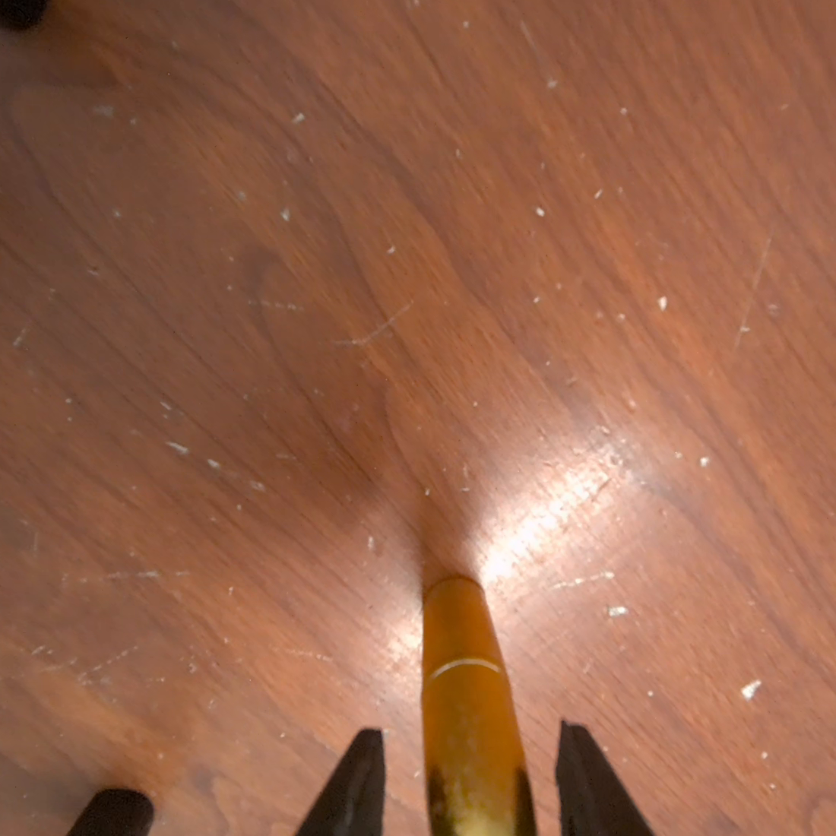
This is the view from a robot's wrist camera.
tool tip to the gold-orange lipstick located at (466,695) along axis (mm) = 6
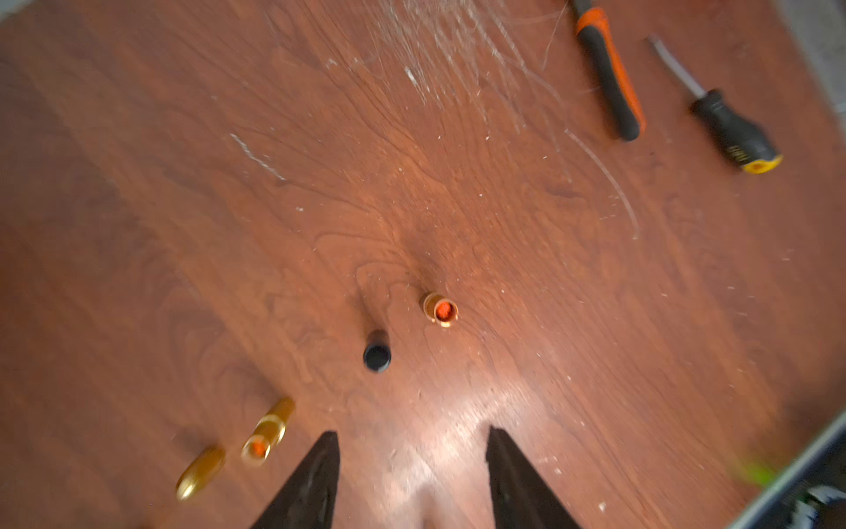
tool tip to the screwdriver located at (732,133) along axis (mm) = 237
